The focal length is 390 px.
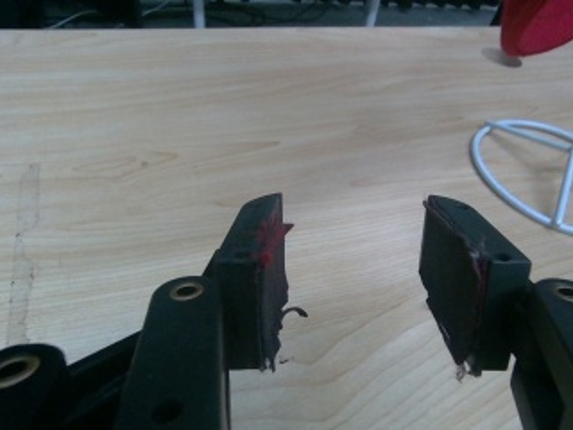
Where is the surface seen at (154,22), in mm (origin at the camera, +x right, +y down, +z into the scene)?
(-564, -833, 1725)

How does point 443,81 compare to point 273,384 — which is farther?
point 443,81

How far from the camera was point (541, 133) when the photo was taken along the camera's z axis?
33.6cm

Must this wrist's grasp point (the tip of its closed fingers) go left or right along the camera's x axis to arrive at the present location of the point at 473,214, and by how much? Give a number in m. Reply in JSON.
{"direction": "right", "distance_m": 0.026}

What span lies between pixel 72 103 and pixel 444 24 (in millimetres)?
2276

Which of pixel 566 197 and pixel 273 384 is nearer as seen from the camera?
pixel 273 384

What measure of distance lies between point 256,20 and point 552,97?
1.72 m

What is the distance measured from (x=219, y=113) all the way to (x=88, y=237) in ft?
0.45

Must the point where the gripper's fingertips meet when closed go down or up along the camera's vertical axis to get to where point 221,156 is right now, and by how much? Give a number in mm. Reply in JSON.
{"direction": "up", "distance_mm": 48}

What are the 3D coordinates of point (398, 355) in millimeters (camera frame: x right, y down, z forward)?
(55, 68, 184)

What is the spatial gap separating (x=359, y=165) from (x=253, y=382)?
0.17m

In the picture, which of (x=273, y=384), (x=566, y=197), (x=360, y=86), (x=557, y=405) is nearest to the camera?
(x=557, y=405)

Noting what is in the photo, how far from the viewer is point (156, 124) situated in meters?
0.29

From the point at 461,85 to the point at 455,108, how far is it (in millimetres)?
53

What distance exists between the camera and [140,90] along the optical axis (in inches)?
12.51

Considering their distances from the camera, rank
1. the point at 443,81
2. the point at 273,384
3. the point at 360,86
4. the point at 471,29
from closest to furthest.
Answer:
the point at 273,384 → the point at 360,86 → the point at 443,81 → the point at 471,29

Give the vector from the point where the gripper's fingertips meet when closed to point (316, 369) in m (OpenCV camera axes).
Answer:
(-0.005, 0.063, 0.065)

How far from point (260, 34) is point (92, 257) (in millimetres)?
299

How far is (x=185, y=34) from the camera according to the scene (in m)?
0.39

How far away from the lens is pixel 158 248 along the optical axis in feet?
0.71

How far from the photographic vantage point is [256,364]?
80 mm

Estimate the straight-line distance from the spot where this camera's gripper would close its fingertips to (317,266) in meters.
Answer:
0.11

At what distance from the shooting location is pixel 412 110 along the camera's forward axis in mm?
340

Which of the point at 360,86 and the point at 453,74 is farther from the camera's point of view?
the point at 453,74

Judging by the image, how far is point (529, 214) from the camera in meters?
0.26

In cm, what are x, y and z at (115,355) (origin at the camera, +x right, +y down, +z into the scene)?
(-2.9, 2.4, 6.8)

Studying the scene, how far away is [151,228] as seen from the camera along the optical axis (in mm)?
225
